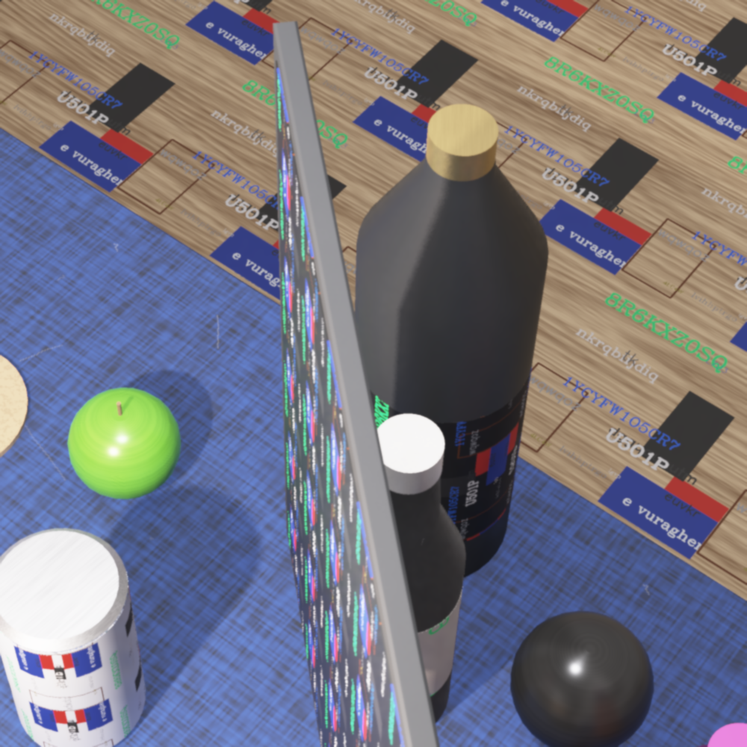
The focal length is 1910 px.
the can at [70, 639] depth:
877 millimetres.
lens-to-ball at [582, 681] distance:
929 millimetres.
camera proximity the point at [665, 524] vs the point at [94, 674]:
The point at [94, 674].
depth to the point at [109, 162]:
2360 millimetres.
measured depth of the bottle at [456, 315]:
847 millimetres.
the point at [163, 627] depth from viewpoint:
1018 millimetres.
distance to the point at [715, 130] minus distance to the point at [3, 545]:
1371 millimetres.
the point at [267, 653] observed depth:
1010 millimetres.
